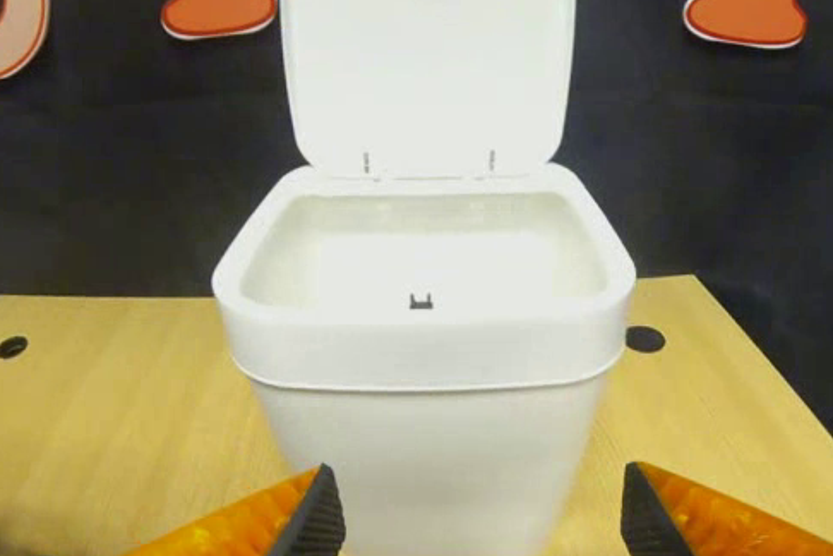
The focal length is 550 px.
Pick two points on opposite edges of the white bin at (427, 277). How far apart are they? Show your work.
Real size ≈ 19.9 cm
Edges: (233, 243), (619, 243)
Apparent size = 619 - 233 = 386 px
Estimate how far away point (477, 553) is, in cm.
33.3
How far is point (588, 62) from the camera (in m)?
0.506
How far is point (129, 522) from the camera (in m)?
0.348
